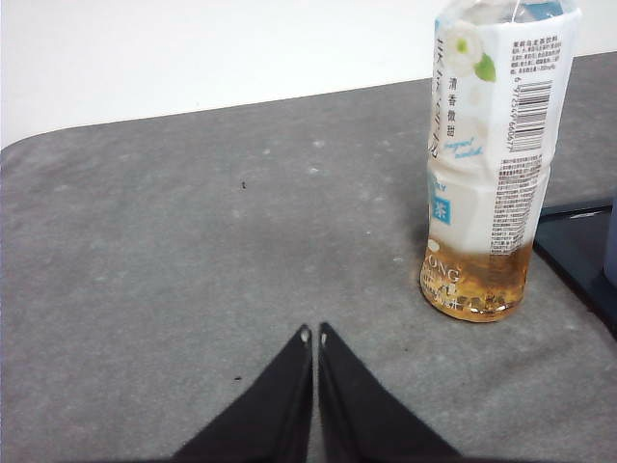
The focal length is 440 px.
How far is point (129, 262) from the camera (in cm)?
36.4
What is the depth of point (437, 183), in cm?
23.4
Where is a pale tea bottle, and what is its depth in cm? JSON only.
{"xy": [492, 155], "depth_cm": 20.2}
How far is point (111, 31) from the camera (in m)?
0.607
